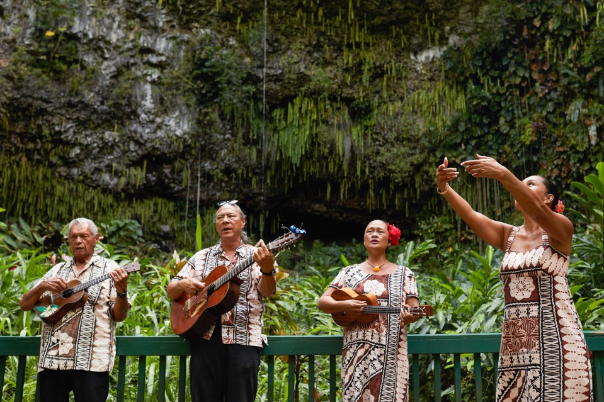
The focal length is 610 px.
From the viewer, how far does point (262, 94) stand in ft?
30.1

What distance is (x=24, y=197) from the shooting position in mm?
8821

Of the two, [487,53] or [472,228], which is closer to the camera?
[472,228]

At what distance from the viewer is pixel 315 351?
306cm

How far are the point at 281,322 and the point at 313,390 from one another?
1.85 metres

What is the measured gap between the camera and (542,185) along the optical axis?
2507mm

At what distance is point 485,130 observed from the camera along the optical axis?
8751 millimetres

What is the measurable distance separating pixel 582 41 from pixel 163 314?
6.61 m

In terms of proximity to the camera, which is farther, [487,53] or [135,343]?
[487,53]

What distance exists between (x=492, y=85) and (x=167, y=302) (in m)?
6.01

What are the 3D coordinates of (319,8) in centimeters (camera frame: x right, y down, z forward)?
(25, -285, 896)

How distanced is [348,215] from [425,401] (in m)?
5.66

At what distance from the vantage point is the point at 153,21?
8863mm

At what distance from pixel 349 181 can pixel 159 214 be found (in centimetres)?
295

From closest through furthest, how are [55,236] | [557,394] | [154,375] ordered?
[557,394] < [154,375] < [55,236]

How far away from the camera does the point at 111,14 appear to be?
871 cm

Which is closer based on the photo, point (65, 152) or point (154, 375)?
point (154, 375)

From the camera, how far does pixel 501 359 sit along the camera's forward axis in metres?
2.50

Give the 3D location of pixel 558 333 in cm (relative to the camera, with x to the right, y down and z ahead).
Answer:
(99, 51, 233)

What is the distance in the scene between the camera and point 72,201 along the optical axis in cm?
890

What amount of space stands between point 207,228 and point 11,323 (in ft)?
15.9

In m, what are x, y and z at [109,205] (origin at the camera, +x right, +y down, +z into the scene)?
(-2.84, 0.06, 9.10)

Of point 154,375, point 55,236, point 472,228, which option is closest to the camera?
point 472,228
